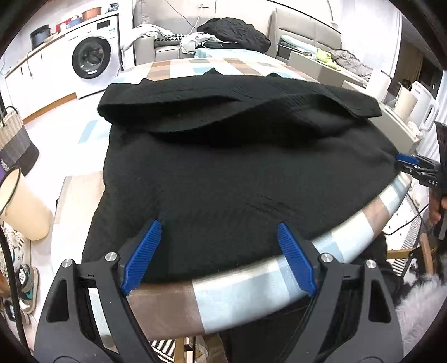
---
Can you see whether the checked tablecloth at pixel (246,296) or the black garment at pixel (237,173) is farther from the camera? the black garment
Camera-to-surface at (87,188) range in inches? 6.7 inches
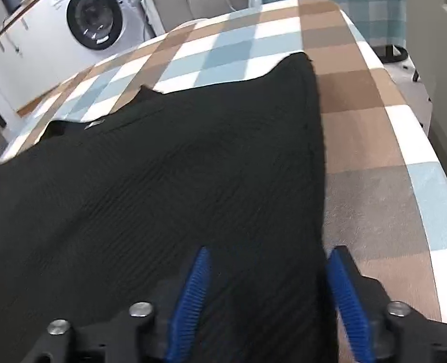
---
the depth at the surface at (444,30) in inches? 9.3 inches
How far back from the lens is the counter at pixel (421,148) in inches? 7.3 inches
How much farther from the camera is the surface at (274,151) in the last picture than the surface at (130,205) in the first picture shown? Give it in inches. 3.0 inches
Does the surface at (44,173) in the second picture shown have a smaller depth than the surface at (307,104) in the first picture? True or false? false
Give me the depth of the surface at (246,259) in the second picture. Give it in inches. 6.6 inches
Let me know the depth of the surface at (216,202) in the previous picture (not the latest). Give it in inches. 6.1 inches
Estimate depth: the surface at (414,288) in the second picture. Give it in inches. 5.1 inches
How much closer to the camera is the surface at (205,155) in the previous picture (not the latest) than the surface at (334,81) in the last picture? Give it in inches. 3.3 inches
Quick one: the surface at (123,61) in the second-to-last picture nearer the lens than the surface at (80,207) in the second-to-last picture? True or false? false
